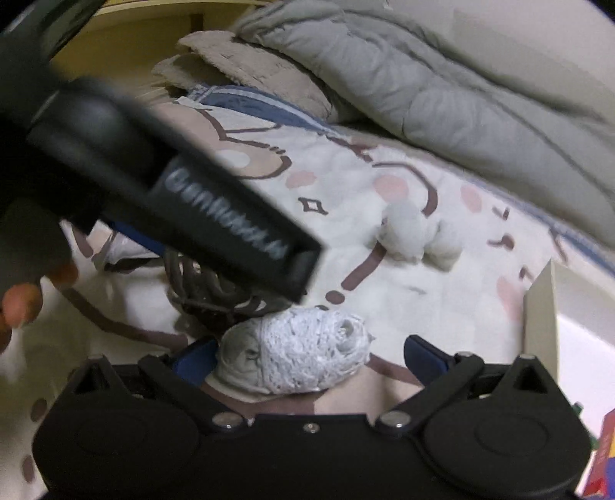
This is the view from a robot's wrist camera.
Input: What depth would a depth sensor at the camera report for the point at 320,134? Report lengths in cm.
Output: 38.6 cm.
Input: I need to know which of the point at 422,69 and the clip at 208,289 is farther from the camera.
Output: The point at 422,69.
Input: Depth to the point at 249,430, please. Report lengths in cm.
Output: 5.3 cm.
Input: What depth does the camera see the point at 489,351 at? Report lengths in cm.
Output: 18.1 cm.
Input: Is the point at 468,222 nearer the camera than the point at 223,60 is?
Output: Yes.
